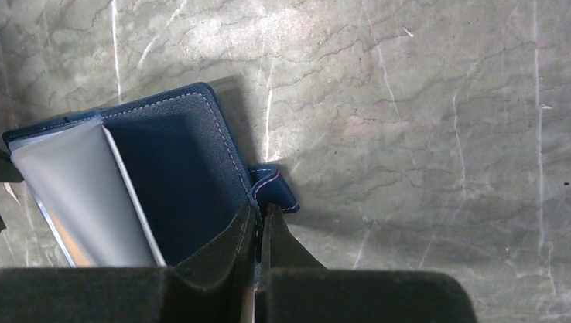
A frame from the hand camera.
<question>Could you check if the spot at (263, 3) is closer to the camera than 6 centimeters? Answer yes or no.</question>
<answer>no</answer>
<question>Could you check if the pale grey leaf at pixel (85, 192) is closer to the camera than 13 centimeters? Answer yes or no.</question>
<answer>no</answer>
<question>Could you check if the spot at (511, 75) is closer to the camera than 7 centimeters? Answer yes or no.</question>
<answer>no</answer>
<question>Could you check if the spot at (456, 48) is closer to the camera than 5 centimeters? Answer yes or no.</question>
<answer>no</answer>
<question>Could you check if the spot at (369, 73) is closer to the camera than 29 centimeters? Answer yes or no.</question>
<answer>yes</answer>
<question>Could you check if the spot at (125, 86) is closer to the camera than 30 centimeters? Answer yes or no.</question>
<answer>yes</answer>
